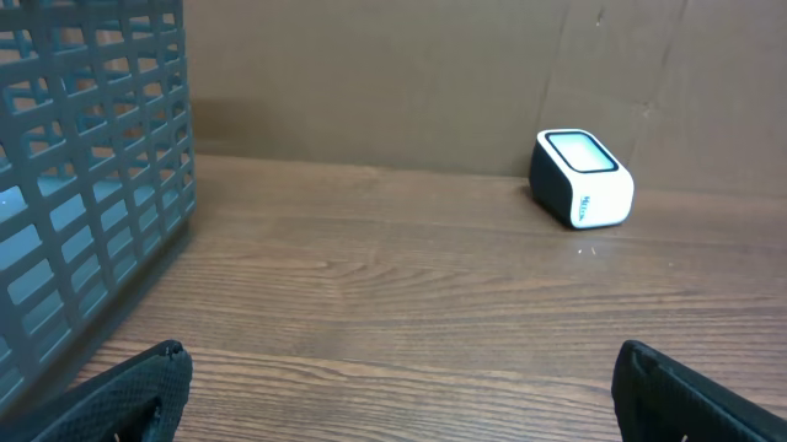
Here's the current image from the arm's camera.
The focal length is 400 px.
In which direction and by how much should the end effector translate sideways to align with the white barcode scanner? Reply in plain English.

Roughly 8.4 inches to the right.

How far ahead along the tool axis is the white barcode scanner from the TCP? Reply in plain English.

Around 14.2 inches to go.

